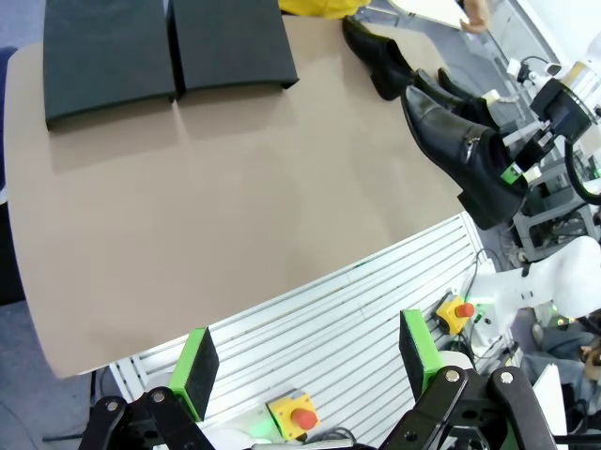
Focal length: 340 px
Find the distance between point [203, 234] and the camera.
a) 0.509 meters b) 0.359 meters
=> a)
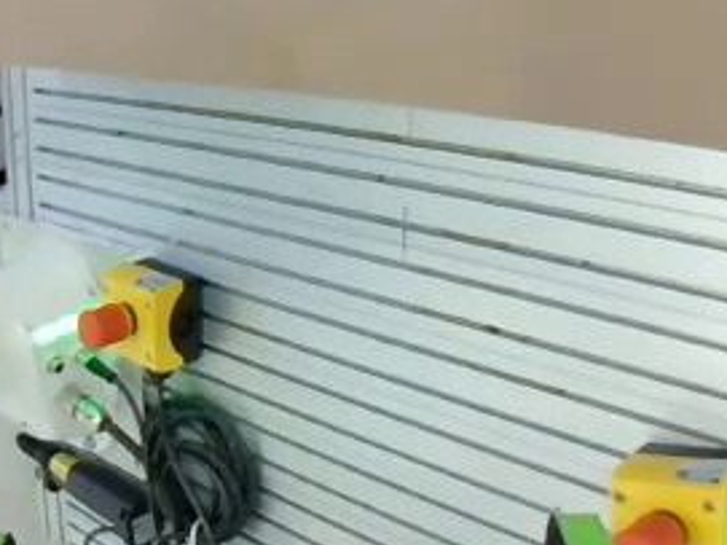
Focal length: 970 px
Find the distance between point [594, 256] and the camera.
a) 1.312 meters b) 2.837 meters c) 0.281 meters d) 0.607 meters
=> d)
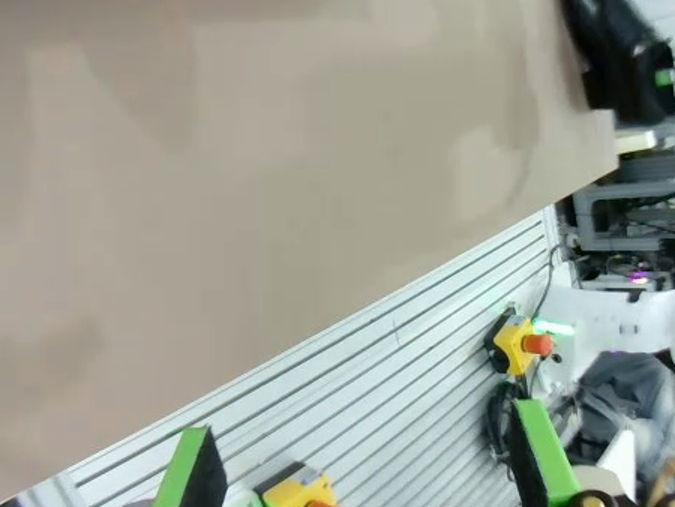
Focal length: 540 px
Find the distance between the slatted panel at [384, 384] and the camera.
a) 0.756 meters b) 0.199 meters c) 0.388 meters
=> a)
